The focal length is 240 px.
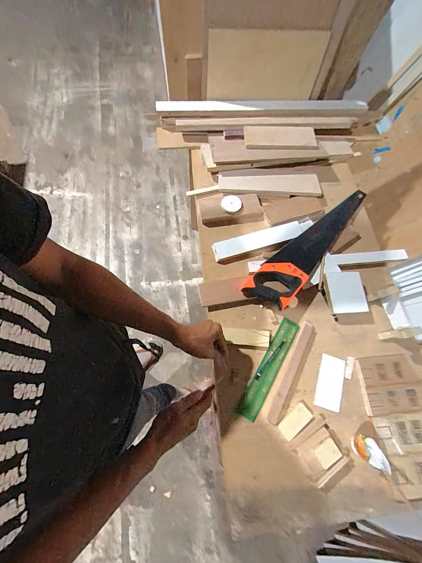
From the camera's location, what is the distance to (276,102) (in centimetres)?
76.0

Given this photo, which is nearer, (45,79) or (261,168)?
(261,168)

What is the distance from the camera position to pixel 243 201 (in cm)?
68.7

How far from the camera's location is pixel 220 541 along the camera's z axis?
1.023 metres

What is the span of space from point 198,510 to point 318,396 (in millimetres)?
982

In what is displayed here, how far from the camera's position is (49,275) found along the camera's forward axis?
0.311 m

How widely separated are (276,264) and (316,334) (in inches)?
8.00

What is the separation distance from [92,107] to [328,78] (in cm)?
180.2

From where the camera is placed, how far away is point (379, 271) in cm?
66.4

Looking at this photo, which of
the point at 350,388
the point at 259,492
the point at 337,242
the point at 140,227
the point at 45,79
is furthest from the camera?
the point at 45,79

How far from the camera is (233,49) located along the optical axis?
678mm

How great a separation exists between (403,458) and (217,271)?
577 mm

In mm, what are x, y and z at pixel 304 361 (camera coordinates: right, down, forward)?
(228, 196, 573)

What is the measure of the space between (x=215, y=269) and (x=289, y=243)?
0.220 meters

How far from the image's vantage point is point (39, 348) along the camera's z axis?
0.724 ft

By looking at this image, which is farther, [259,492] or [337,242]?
[337,242]

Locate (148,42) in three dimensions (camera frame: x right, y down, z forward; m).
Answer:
(-0.534, -2.030, 1.995)

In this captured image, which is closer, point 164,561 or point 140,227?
point 164,561

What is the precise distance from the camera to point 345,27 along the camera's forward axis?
0.635 meters

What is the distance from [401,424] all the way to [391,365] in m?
0.124

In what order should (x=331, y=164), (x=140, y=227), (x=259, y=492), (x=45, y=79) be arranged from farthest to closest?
(x=45, y=79)
(x=140, y=227)
(x=331, y=164)
(x=259, y=492)

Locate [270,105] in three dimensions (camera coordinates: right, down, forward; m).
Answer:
(0.192, -0.566, 0.756)

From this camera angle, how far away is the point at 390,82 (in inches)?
42.35
